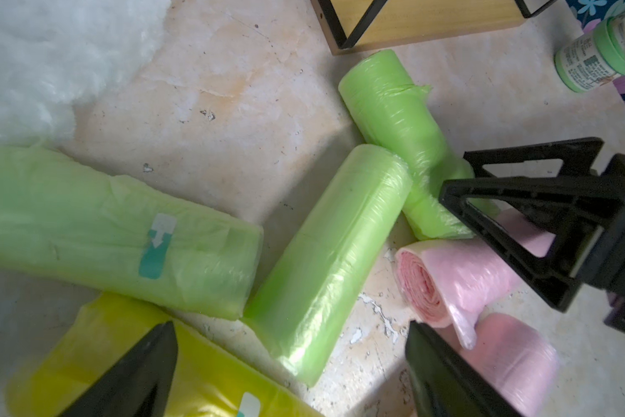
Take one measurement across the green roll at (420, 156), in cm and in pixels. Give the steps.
True span ~ 13.7 cm
Edge pixels: (367, 58), (464, 238)
Apparent span = sqrt((464 - 367)**2 + (238 - 58)**2) = 204 px
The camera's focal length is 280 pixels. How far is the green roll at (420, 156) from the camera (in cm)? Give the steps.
Distance from the camera = focal length * true span / apparent span = 280 * 13.7 / 204 = 18.8 cm
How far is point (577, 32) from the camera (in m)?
0.41
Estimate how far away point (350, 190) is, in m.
0.18
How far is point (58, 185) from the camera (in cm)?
12.6
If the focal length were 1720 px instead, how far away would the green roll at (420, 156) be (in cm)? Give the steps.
Distance from the camera = focal length * true span / apparent span = 1720 * 13.7 / 204 = 115.5 cm
